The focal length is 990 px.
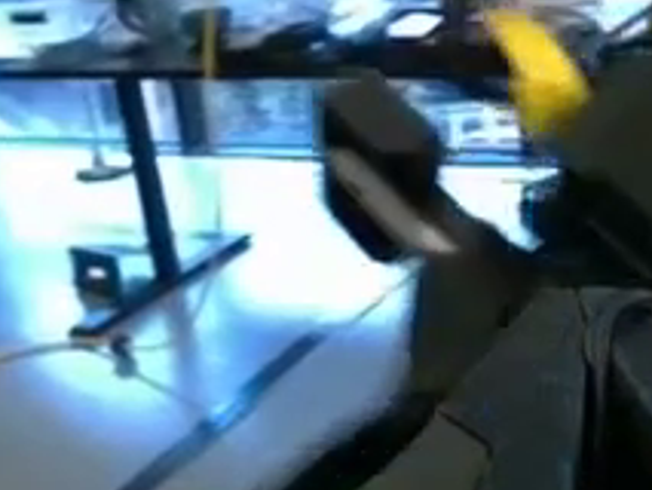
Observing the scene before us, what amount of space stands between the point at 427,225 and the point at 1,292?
3.361 m

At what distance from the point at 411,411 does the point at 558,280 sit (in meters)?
0.046

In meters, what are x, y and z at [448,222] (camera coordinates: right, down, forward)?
(0.032, -0.006, 0.255)

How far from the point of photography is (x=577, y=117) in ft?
0.639

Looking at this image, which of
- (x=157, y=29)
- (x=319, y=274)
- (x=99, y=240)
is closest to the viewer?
(x=157, y=29)

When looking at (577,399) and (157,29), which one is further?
(157,29)

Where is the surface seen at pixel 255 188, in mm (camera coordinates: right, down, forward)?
(-253, -221, 3847)

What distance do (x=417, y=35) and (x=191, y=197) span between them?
5.821 ft

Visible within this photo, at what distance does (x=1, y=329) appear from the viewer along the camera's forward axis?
317.2 cm

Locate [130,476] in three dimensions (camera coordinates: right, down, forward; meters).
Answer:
(-0.420, 0.506, 2.307)

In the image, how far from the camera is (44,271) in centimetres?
356.3

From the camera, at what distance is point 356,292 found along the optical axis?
3.051 m

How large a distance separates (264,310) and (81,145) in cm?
174.0

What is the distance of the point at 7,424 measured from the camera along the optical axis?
2.611m

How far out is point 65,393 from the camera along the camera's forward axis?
2.729 metres

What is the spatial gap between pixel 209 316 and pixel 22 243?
113.1 centimetres

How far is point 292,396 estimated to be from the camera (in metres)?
2.541

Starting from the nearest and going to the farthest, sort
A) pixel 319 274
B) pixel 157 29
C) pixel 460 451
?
pixel 460 451
pixel 157 29
pixel 319 274

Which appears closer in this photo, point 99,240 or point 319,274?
point 319,274

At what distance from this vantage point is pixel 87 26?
2.761m

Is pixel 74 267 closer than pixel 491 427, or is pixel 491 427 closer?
pixel 491 427

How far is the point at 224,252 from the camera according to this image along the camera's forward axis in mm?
3455

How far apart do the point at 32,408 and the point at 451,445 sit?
2.724 metres
